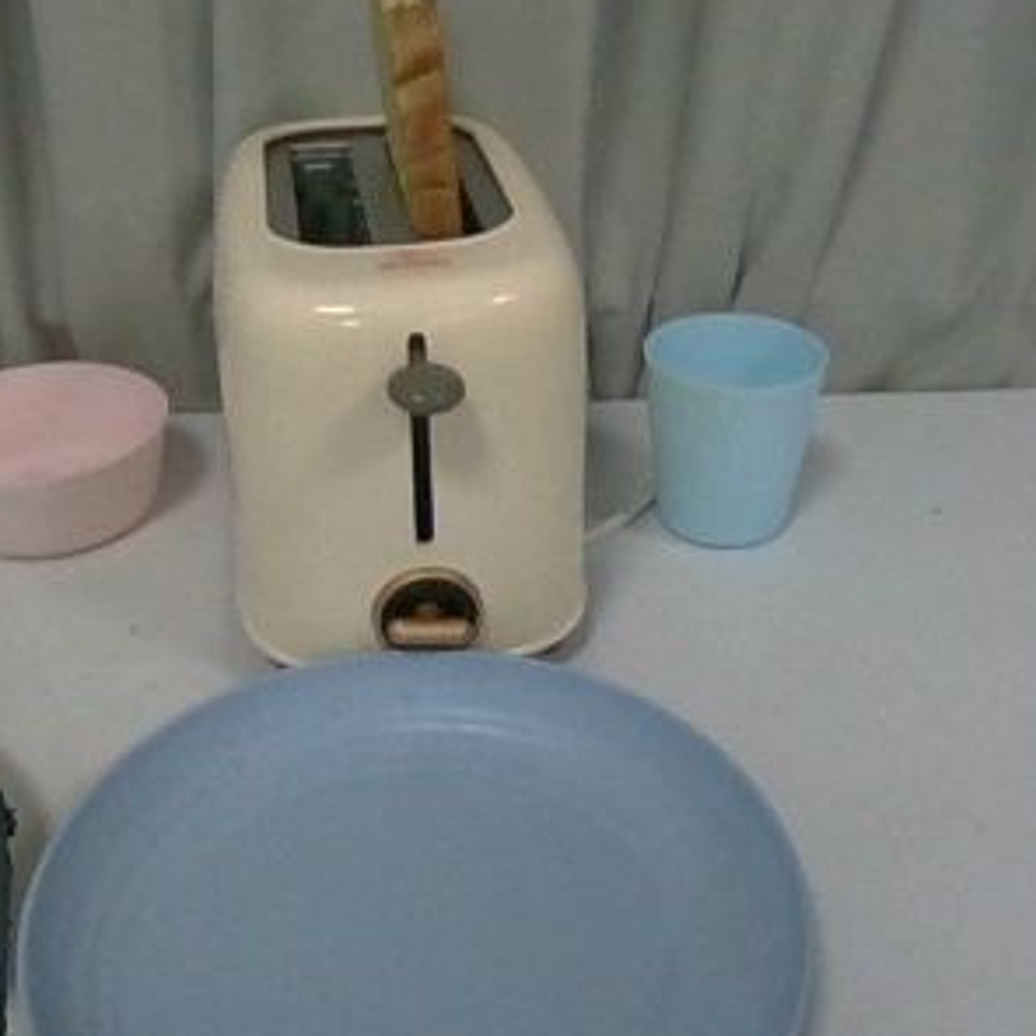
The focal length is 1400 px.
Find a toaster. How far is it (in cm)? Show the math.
Pixel: (404, 376)
Edges: (222, 395), (586, 378)
Apparent size = √((586 - 222)² + (395 - 378)²) = 364 px
Actual size ≈ 12.6 cm
Distance from the camera = focal length × actual size / apparent size = 1400 × 12.6 / 364 = 48.5 cm
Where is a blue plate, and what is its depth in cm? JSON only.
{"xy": [421, 953], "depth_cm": 41.2}
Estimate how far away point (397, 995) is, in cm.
39.9
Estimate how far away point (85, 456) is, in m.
0.677
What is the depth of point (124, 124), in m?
0.619
